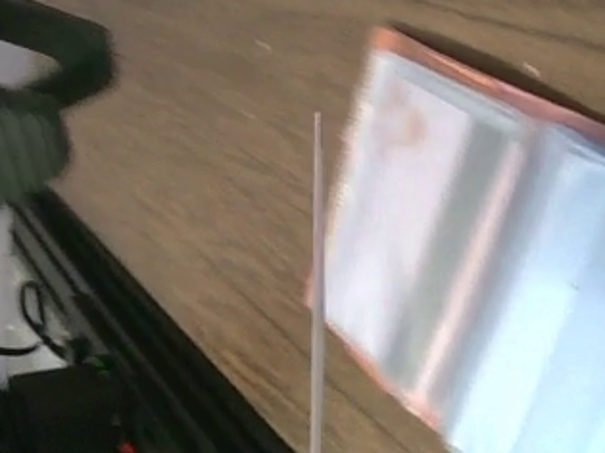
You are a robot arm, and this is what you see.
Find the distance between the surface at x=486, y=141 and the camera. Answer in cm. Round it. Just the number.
20
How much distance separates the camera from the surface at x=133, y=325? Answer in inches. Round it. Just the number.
18
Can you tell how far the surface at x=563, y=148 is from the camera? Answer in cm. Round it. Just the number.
18
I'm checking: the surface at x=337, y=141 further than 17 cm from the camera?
Yes.
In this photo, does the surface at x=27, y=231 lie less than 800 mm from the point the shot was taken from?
Yes.
